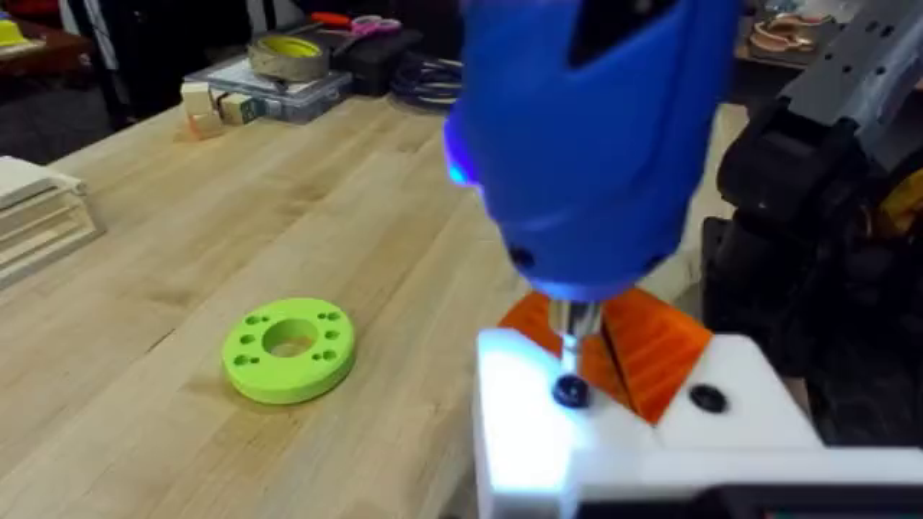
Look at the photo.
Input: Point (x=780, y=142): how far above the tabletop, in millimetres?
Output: 147 mm.
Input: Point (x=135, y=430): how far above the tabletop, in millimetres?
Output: 0 mm.
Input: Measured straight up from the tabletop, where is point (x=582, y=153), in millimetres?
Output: 253 mm.
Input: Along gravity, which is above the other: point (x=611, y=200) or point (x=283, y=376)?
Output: Point (x=611, y=200).
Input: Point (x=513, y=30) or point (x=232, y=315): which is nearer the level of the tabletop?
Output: Point (x=232, y=315).
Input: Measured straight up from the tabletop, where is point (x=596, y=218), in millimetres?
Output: 242 mm.
